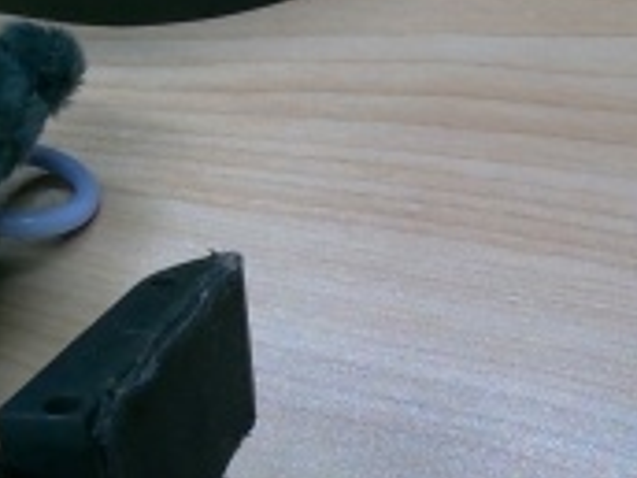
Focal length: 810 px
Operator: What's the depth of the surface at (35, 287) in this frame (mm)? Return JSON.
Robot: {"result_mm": 158}
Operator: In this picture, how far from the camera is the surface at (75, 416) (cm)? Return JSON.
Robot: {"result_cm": 6.8}
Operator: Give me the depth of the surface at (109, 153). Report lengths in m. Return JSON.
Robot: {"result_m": 0.178}
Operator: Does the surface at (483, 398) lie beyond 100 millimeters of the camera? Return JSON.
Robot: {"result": true}
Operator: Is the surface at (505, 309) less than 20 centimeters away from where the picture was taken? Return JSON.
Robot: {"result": true}
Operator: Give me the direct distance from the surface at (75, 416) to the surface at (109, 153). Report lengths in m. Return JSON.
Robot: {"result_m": 0.117}
